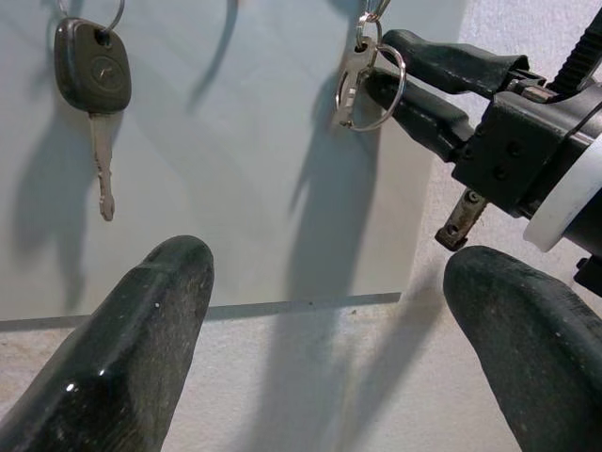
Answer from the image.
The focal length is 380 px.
Can you see the keys? True or false? true
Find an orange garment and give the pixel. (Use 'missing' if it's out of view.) missing
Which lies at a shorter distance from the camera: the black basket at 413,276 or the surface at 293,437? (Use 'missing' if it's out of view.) missing
